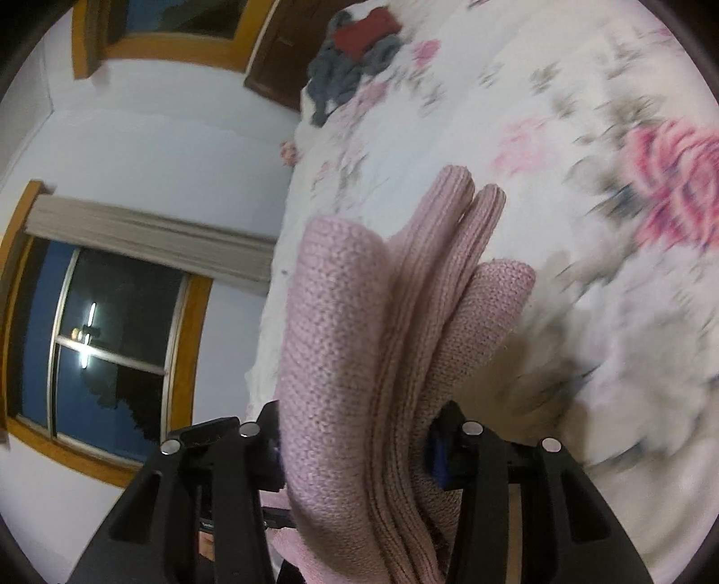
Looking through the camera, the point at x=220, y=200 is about 5.0 ft away.
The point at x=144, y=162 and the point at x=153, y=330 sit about 3.8 ft from each other.
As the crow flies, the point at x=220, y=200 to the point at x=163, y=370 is 3.7 ft.
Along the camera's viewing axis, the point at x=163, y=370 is 4.3 ft out.
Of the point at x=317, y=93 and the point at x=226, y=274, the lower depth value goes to the point at x=317, y=93.
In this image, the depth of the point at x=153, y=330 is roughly 4.4 ft.
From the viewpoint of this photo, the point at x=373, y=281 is 0.2 ft away.
